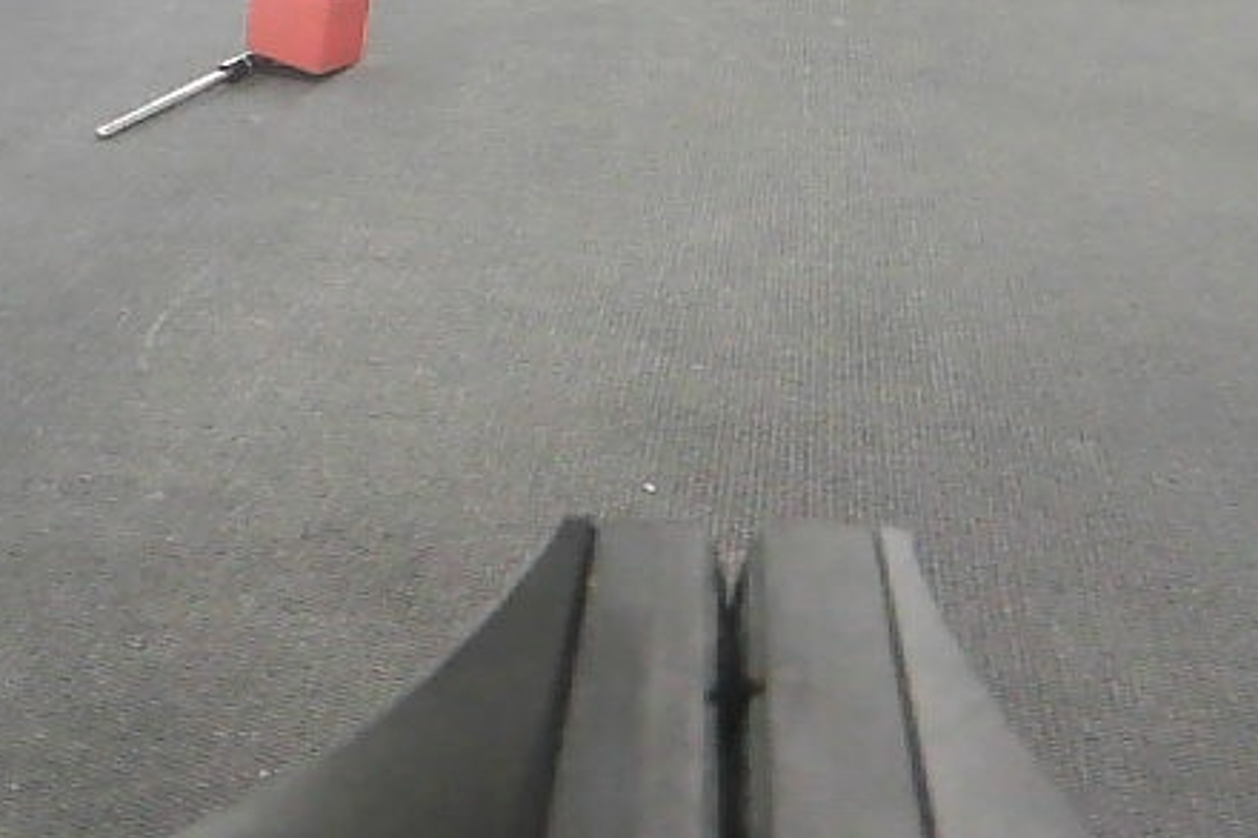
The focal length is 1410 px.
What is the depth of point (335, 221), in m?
0.46
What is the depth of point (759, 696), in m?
0.09
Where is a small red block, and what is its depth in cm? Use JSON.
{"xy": [307, 21], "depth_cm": 56.8}
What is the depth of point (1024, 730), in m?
0.33
